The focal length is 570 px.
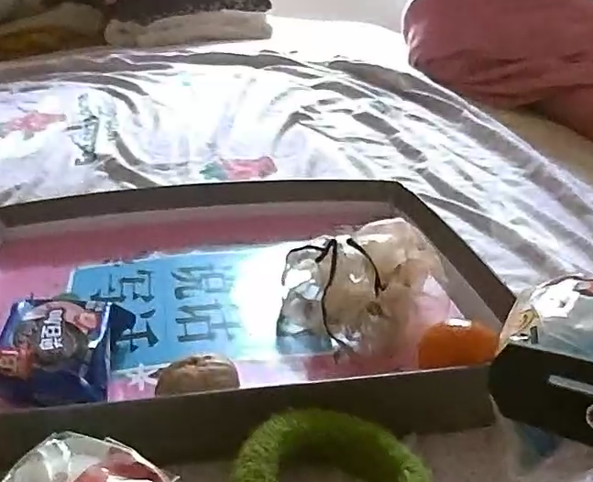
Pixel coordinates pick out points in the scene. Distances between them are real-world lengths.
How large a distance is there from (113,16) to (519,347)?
1291mm

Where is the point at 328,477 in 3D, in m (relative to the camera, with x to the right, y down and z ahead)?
(0.013, 0.091, 0.206)

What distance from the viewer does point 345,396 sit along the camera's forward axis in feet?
0.717

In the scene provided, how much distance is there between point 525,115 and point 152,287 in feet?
2.427

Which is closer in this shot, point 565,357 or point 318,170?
point 565,357

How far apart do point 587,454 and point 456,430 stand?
0.122 metres

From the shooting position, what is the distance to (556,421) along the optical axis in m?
0.111

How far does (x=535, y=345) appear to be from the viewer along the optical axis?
12.7 cm

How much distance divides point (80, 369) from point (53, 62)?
2.620ft

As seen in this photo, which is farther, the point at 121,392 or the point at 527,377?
the point at 121,392

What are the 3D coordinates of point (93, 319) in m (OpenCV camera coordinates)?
(-0.097, 0.034, 0.256)

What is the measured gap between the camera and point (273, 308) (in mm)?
313

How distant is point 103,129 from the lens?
587mm

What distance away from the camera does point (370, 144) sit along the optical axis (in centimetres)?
60.4

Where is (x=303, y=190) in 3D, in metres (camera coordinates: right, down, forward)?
(0.006, -0.039, 0.426)

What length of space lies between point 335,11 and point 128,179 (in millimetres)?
2732

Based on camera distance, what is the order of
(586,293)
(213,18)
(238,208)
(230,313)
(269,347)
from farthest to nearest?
1. (213,18)
2. (238,208)
3. (230,313)
4. (269,347)
5. (586,293)

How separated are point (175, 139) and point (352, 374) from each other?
38.0cm

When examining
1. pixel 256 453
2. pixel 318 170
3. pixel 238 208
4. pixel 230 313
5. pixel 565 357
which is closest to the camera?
pixel 565 357

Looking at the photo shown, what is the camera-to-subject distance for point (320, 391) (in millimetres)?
214

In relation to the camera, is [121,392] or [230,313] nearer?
[121,392]

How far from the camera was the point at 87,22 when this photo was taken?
120.0 centimetres

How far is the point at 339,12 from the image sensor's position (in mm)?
2910
